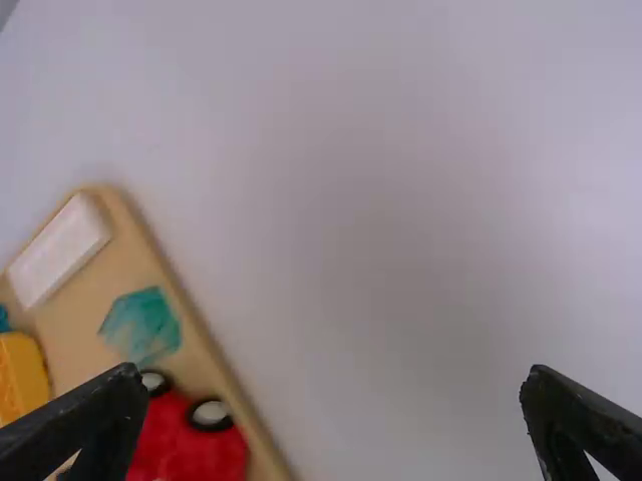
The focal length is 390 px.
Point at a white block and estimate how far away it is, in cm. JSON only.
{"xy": [60, 251], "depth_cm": 24.1}
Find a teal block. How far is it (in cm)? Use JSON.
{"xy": [142, 323], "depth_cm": 20.9}
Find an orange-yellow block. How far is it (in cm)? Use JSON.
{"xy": [22, 376], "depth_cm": 27.3}
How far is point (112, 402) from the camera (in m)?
0.081
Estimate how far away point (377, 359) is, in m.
0.188
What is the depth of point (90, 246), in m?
0.233
